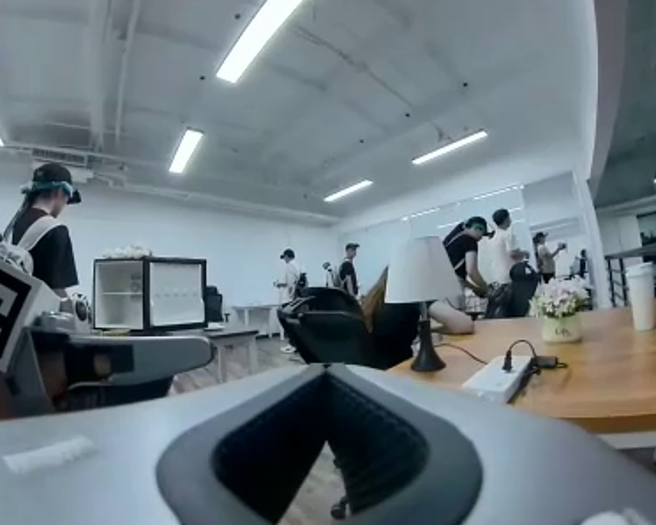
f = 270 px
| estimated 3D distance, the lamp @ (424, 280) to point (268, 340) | 4.67 m |
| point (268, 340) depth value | 4.88 m |
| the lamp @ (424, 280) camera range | 0.65 m |
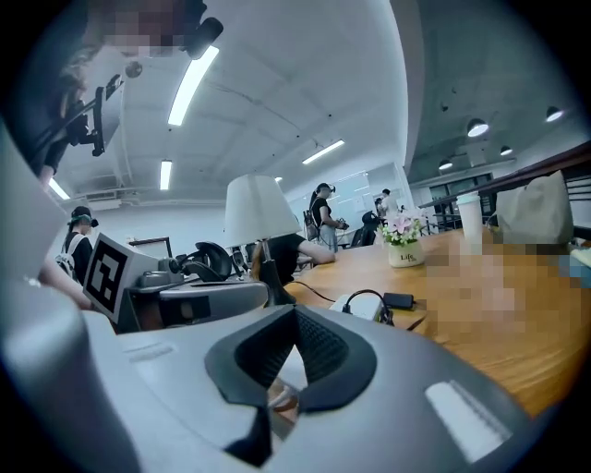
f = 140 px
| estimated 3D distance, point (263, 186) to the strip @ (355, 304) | 0.33 m |
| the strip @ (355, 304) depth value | 0.24 m |
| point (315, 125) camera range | 3.09 m |
